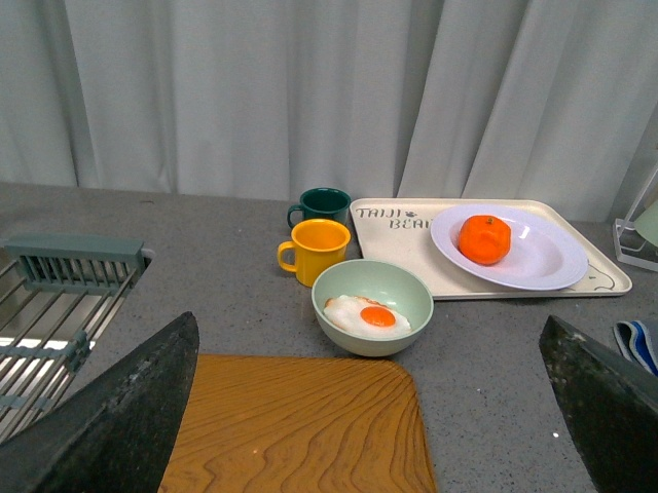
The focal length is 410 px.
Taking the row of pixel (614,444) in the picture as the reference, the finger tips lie above it.
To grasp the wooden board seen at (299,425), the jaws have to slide left.
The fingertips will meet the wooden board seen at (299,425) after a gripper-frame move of 3.5 cm left, 25.0 cm down and 16.4 cm forward.
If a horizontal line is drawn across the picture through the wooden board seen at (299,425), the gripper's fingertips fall above it.
